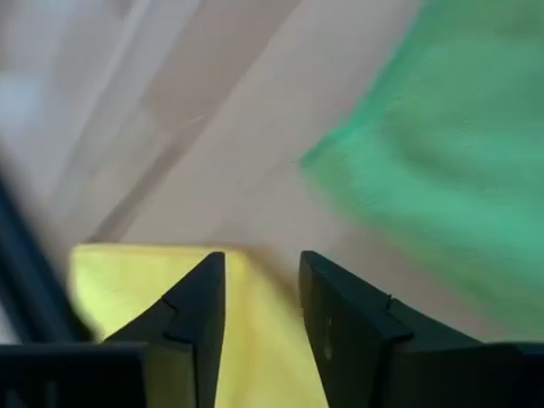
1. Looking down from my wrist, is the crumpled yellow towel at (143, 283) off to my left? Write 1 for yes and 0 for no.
1
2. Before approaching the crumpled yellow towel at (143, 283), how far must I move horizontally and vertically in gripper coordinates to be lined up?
6.5 centimeters left / 7.4 centimeters down
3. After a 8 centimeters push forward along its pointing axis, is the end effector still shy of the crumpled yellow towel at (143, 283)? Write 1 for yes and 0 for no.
1
